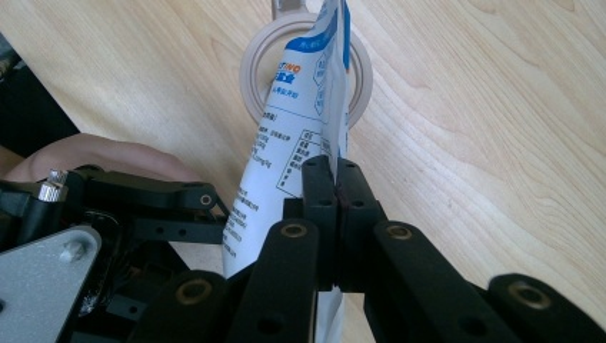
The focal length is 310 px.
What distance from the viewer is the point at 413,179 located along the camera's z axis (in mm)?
279

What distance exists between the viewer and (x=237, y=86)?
274 mm

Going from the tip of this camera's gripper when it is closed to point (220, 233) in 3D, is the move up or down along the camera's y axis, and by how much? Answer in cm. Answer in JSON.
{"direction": "down", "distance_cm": 2.4}

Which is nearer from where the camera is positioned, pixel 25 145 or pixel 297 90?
pixel 297 90

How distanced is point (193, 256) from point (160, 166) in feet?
0.38

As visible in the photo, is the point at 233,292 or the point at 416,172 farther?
the point at 416,172

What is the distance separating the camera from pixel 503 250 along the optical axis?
11.07 inches

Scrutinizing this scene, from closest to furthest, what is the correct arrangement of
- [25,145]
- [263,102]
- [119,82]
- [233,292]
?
1. [233,292]
2. [263,102]
3. [119,82]
4. [25,145]

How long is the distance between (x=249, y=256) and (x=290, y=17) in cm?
13.7

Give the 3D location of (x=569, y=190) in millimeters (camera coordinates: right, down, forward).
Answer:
(247, 18, 286)

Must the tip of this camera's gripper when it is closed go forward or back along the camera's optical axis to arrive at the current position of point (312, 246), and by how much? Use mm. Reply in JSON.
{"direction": "back", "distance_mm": 45}

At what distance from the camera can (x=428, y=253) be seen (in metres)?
0.07

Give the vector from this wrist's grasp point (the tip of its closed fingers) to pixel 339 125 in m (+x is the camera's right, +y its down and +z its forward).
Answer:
(0.003, -0.022, -0.009)

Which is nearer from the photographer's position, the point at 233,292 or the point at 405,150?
the point at 233,292

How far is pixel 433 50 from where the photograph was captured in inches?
11.14

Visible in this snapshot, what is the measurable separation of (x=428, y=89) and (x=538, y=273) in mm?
197

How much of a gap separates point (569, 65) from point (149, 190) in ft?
1.21

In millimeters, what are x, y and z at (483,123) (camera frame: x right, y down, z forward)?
(166, -44, 283)

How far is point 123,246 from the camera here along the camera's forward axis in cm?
13.9

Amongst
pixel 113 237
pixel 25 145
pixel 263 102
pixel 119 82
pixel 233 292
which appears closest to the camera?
pixel 233 292

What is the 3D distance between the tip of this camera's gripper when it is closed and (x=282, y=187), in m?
0.03

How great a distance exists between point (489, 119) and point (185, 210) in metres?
0.27

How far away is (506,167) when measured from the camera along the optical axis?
283 mm

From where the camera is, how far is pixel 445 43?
0.930 feet

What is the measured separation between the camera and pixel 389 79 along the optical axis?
0.919ft

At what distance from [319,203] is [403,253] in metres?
0.03

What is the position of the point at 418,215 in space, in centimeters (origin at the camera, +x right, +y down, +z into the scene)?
(10.4, 3.9, 27.8)
